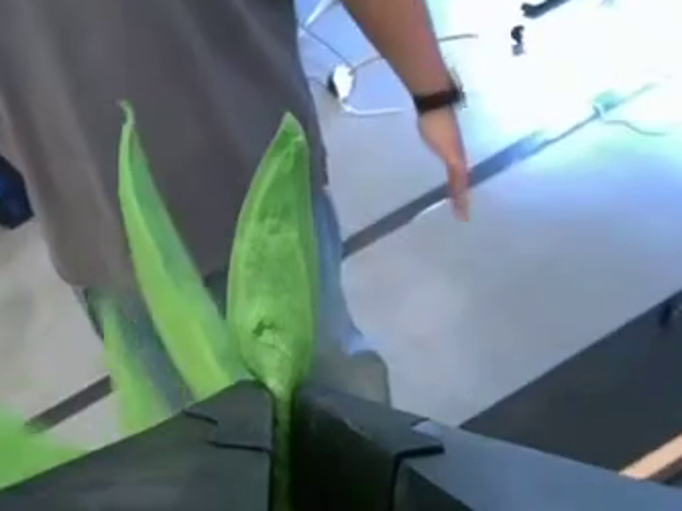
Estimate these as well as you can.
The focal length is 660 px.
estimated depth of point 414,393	1.62 m
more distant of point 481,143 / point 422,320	point 481,143
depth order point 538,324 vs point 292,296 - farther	point 538,324
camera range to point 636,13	2.65 m
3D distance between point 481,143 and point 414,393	1.00 m
